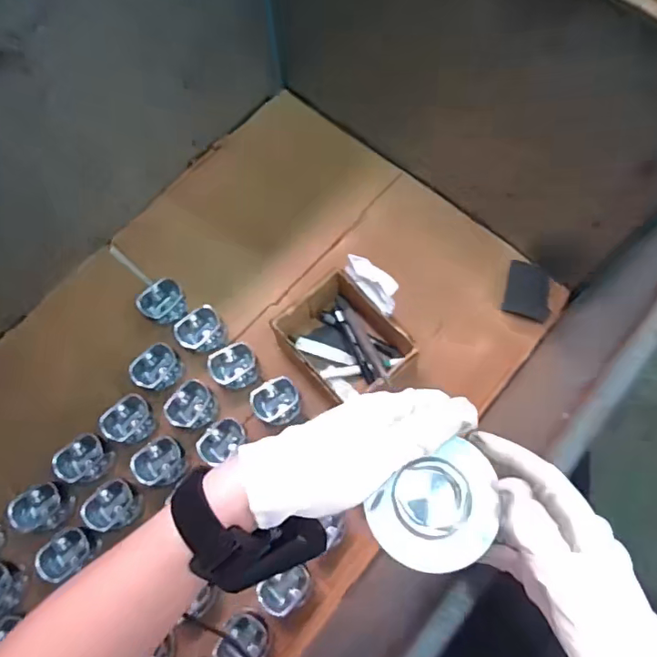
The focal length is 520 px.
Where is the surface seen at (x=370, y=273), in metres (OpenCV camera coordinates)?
(0.067, -0.085, 0.806)

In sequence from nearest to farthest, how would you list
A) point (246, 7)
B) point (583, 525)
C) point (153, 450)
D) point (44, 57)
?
point (583, 525) → point (44, 57) → point (153, 450) → point (246, 7)

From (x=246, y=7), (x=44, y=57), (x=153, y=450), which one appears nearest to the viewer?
(x=44, y=57)

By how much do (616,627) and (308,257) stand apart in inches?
32.19

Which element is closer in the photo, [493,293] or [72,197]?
[72,197]

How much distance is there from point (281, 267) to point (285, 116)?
1.008 feet

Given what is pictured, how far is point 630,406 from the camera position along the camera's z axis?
3.622 ft

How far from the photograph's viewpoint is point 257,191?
1.017 meters

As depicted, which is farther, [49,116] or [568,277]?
[568,277]

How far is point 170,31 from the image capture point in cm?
85.8

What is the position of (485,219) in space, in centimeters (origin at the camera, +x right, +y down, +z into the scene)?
(28.7, -19.7, 94.0)

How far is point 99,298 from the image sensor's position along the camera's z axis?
2.943 feet

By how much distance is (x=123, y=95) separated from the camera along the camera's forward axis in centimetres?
85.2

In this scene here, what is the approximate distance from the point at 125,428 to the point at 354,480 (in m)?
0.676

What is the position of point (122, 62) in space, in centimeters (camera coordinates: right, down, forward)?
(-31.6, -40.8, 82.1)

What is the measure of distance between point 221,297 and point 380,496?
0.730 meters

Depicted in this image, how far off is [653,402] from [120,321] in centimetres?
108.4

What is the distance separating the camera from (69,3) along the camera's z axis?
2.253 feet

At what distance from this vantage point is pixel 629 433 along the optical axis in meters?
1.098

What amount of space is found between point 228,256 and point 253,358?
229mm

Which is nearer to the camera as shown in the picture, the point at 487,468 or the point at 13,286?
the point at 487,468

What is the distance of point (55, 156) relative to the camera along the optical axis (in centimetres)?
78.8

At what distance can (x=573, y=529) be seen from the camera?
0.273 metres
